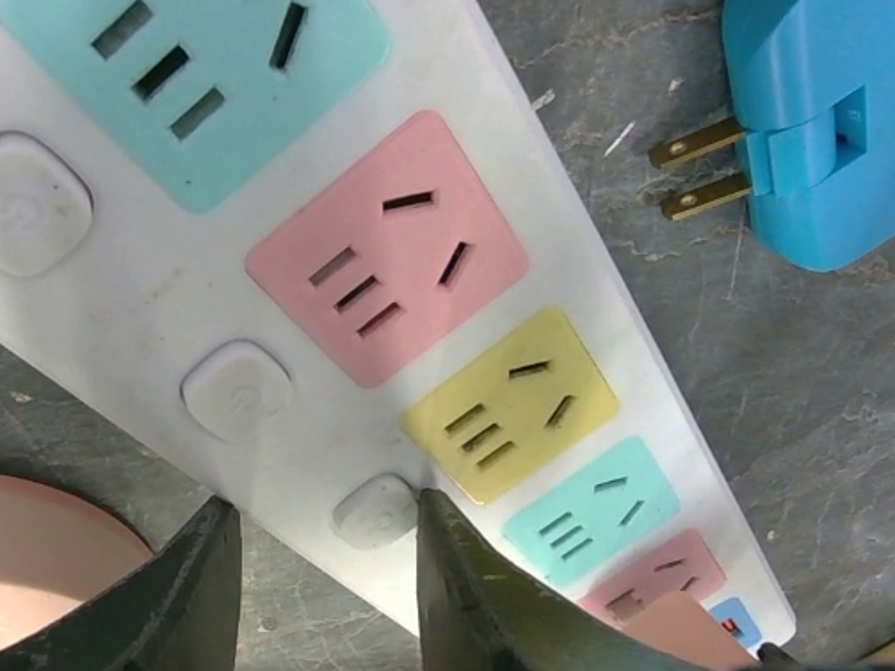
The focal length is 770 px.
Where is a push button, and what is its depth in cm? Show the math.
Position in the image: (378, 509)
Endpoints: (342, 537), (412, 491)
Size in the image = √((412 − 342)² + (537 − 491)²) = 84 px
Physical size ≈ 1.6 cm
Distance from the camera = focal length × physical size / size in the image = 770 × 1.6 / 84 = 14.7 cm
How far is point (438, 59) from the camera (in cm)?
9.7
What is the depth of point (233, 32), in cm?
8.8
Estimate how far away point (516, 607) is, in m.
0.09
